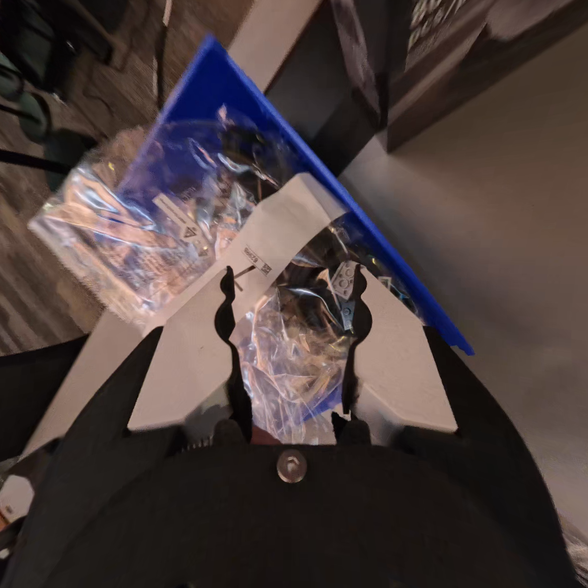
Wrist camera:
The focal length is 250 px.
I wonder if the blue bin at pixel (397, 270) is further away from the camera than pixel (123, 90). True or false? false
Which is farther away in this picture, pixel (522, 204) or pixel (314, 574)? pixel (522, 204)
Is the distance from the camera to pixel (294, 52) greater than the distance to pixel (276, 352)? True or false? true
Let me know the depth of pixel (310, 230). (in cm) 16.4 centimeters
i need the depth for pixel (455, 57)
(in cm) 13.0 centimeters
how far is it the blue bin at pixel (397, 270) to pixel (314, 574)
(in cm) 16.5 centimeters
